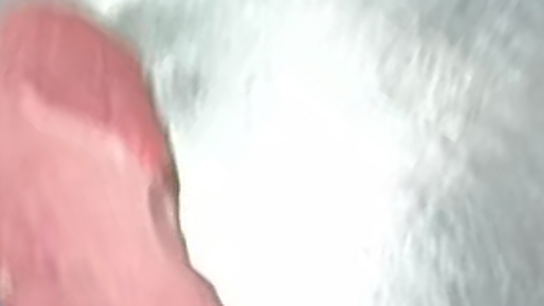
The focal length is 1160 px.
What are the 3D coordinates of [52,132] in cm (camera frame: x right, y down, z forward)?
(-11.0, -1.0, 57.5)

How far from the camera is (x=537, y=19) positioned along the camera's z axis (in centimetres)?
65.0

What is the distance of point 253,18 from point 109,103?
0.368 feet

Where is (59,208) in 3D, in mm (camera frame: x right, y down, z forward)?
(-104, 27, 563)

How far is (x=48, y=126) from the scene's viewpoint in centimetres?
57.6

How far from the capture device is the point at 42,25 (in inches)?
23.67

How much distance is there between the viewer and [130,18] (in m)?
0.665

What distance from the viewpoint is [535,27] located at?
0.648 metres

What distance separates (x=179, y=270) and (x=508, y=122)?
0.202 metres

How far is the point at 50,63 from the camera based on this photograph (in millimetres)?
591

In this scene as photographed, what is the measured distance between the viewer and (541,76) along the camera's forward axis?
64.2cm

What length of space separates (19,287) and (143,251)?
6.3cm

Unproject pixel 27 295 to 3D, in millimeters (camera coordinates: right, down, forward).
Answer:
(-118, 69, 553)

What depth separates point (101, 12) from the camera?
2.185ft

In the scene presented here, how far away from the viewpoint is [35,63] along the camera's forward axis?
0.589 meters
